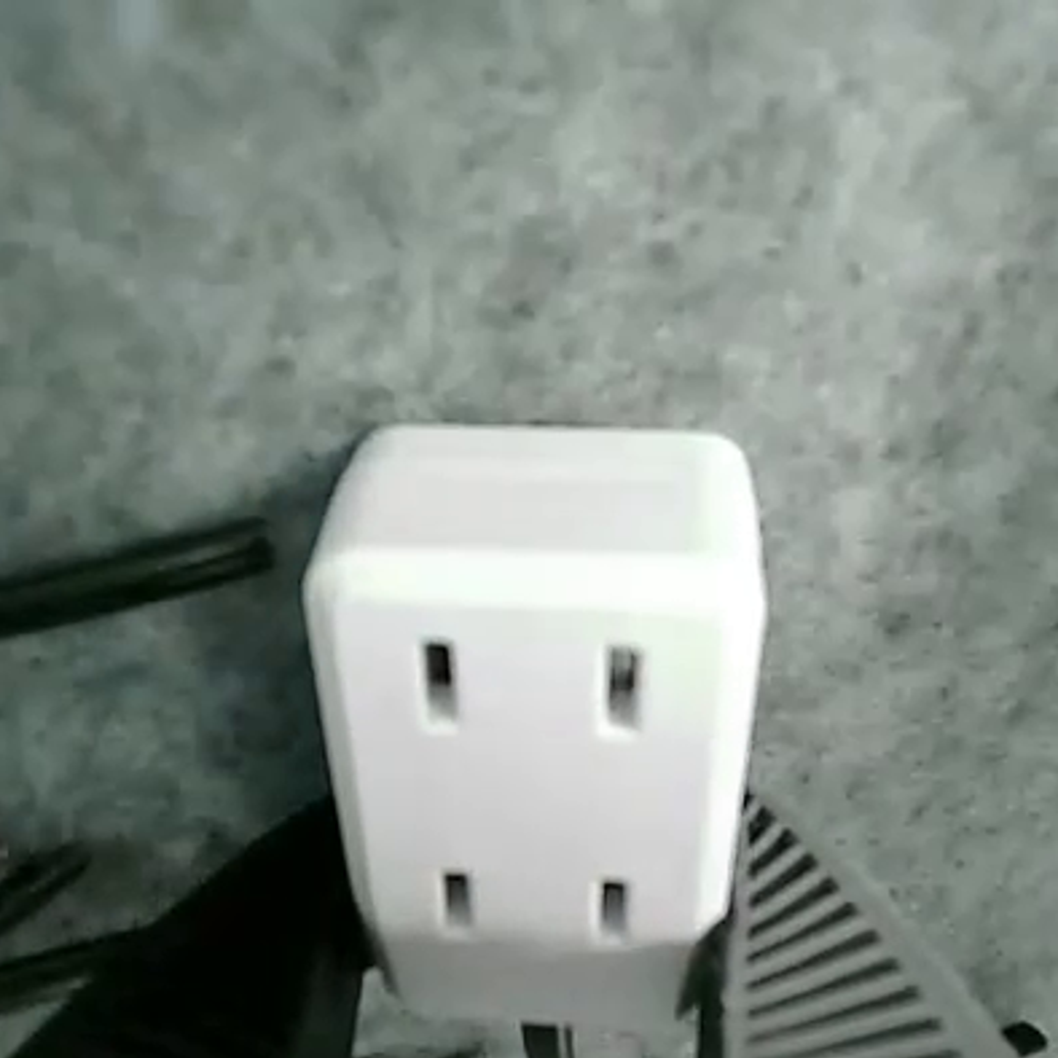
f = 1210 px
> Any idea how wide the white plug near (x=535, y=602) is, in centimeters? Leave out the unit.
3.2
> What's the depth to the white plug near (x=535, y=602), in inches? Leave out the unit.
3.3
